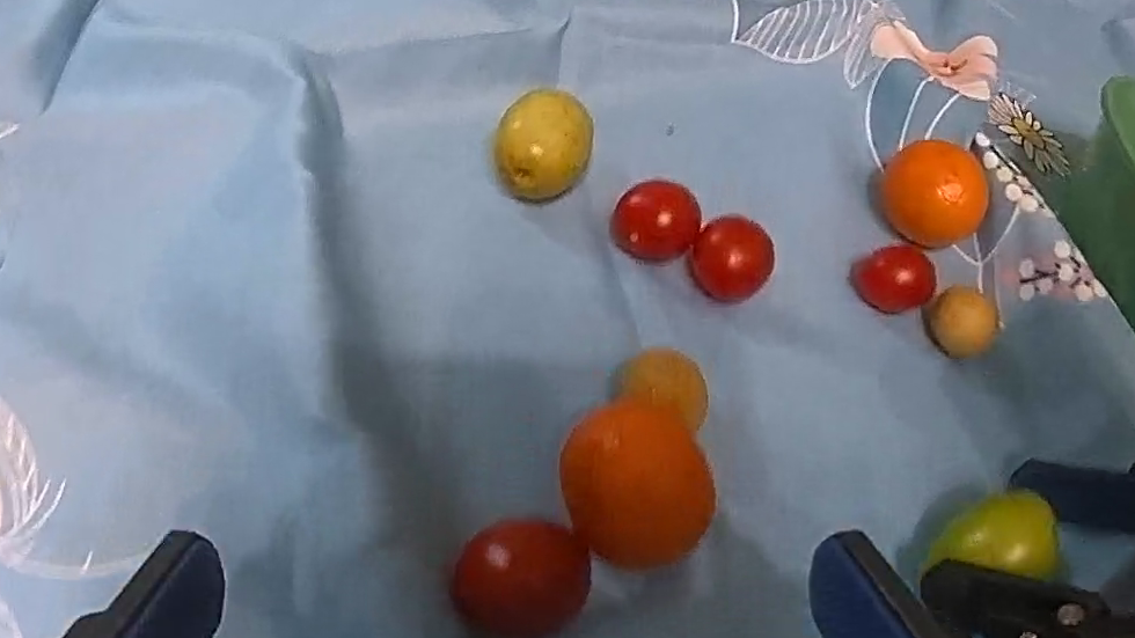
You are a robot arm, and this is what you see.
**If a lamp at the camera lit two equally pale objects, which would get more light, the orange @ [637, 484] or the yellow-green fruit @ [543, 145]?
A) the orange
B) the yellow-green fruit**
A) the orange

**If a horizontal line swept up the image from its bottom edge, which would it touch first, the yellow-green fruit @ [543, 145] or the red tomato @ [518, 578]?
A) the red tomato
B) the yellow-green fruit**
A) the red tomato

